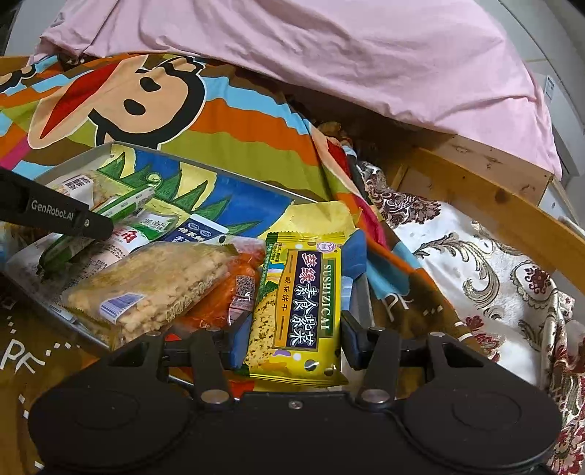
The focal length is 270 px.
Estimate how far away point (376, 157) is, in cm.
71.1
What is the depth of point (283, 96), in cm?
51.9
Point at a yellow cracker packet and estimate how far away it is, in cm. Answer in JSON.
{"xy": [295, 347], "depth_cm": 12.3}
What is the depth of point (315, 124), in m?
0.581
